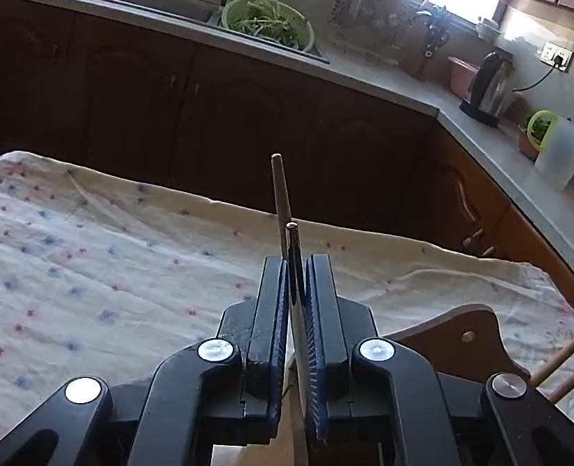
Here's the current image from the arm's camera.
Between the spot at 24,69 and the spot at 121,192, how far is it? In mm, please. Tell me briefly.

Roughly 899 mm.

What's the depth of the spot at 220,233 in this frame? In mm, please. Tell me briefly.

455 mm from the camera.

Tell me whether the spot at 174,250 is closer to the camera than the spot at 24,69.

yep

Compare the spot at 325,77 with the spot at 121,192: which one is closer to the camera? Answer in a sentence.

The spot at 121,192 is closest.

For this image, determine the depth of the spot at 133,49. In mm, please. Answer in a sentence.

The camera is 1015 mm from the spot at 133,49.

the spot at 442,47 further than 2000 mm from cam

nope

